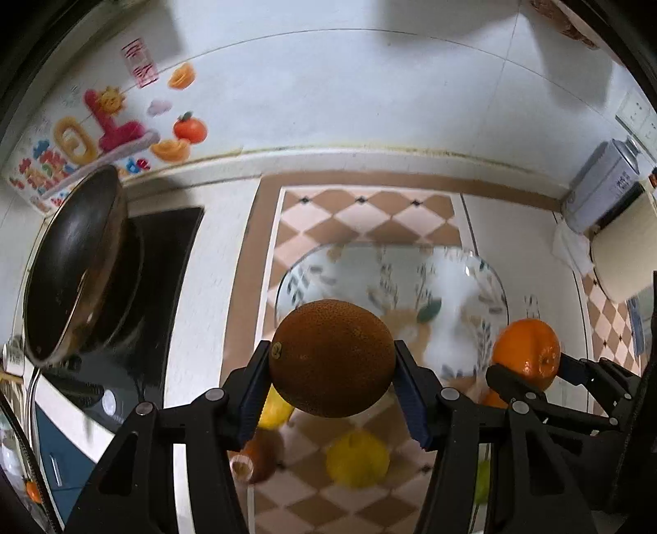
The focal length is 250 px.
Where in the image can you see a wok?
(74, 263)

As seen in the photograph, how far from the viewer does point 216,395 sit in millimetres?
69

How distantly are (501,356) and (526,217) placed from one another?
341mm

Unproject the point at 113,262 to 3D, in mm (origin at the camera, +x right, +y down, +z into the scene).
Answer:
(-251, -19, 211)

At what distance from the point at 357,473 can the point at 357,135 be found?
16.45 inches

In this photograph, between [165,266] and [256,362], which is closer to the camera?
[256,362]

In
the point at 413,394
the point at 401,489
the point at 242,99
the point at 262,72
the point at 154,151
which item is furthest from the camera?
the point at 154,151

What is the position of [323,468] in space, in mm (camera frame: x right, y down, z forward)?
(-8, 215, 227)

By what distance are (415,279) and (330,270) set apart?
106mm

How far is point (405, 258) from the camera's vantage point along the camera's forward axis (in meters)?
0.300

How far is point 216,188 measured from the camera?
15.52 inches

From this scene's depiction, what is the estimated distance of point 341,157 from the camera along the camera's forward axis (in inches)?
14.10

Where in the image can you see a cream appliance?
(629, 255)

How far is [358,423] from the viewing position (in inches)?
9.71

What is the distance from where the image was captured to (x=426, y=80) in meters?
0.228

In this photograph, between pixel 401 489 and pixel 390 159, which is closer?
pixel 401 489

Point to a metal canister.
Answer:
[603,184]

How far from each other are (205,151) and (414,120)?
0.336m

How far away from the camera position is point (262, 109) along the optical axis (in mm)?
286

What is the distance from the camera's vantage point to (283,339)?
97 millimetres

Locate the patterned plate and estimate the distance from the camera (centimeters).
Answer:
(452,279), 29.5 centimeters
